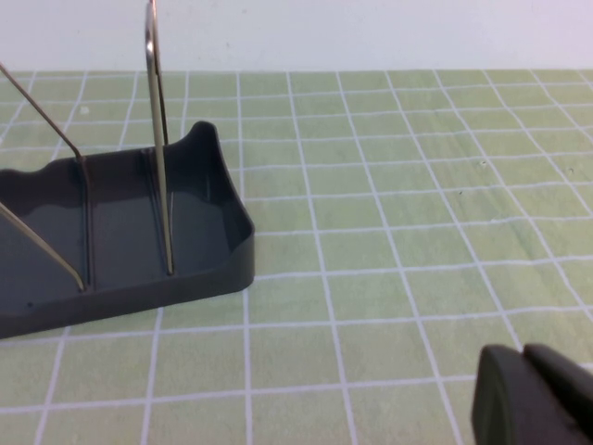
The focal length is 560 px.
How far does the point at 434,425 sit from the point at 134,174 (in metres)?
0.311

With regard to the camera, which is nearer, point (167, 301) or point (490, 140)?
point (167, 301)

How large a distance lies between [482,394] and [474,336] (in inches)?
10.97

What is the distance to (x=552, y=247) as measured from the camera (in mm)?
448

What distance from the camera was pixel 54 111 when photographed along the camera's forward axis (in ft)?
1.899

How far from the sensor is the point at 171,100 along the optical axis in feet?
1.967

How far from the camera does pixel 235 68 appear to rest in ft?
2.178

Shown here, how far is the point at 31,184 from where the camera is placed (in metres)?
0.468

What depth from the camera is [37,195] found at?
470mm

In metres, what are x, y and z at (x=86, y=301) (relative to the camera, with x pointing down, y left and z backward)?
(0.043, 0.134, -0.364)

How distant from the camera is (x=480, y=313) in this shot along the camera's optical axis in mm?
392

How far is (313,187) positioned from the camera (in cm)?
49.5

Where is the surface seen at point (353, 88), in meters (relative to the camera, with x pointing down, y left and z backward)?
(-0.166, -0.066, -0.639)

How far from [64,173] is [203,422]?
25.9 centimetres

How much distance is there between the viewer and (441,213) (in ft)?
1.557

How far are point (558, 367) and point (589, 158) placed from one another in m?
0.513

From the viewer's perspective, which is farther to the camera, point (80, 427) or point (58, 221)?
point (58, 221)

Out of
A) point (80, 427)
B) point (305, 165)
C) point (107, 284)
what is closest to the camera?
point (80, 427)

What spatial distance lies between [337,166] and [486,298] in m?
0.188

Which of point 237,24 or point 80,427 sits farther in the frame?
point 237,24

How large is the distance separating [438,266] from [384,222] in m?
0.061

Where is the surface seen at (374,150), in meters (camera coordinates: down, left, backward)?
(-0.081, -0.077, -0.544)

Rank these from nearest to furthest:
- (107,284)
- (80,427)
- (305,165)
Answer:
(80,427) → (107,284) → (305,165)
